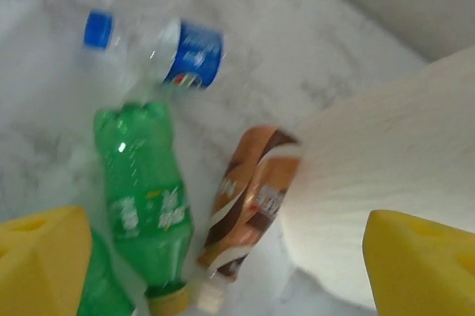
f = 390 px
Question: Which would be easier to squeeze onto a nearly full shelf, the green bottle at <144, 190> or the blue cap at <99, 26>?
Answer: the blue cap

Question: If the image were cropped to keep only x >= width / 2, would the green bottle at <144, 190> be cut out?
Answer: yes

